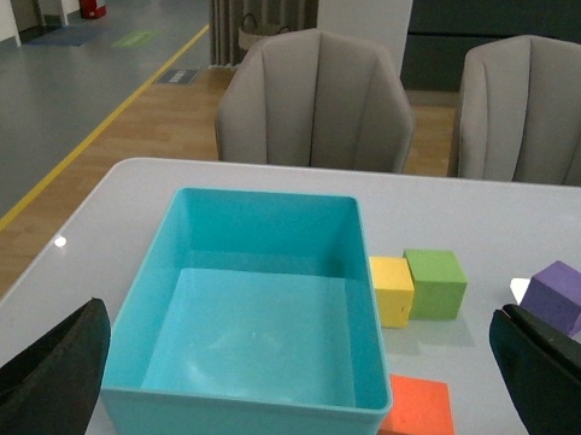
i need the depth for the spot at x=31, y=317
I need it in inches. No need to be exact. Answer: 22 in
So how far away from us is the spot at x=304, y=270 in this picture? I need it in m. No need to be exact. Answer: 0.66 m
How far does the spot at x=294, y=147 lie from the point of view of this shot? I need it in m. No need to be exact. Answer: 1.08 m
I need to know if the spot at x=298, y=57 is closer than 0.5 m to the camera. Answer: no
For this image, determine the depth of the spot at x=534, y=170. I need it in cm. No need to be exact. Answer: 108 cm
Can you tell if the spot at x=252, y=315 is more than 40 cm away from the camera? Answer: yes
